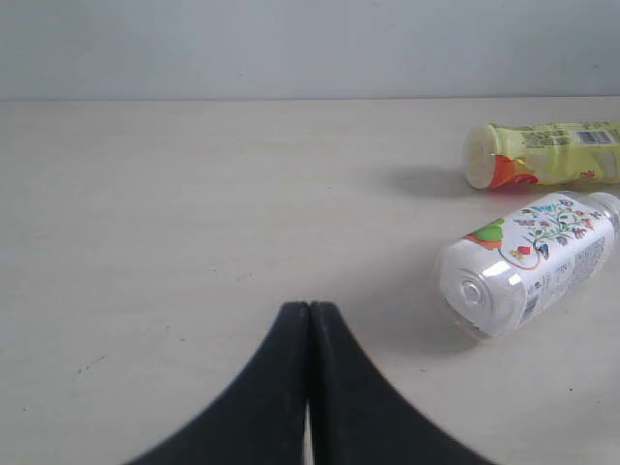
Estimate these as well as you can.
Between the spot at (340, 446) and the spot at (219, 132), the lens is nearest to the spot at (340, 446).
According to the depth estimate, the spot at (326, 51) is 620mm from the camera.
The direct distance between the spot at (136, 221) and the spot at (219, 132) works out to 186mm.
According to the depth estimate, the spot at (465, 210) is 457mm from the camera.
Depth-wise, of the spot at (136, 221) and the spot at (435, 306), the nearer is the spot at (435, 306).
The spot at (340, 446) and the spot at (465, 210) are 422mm apart.
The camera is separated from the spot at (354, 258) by 399mm.
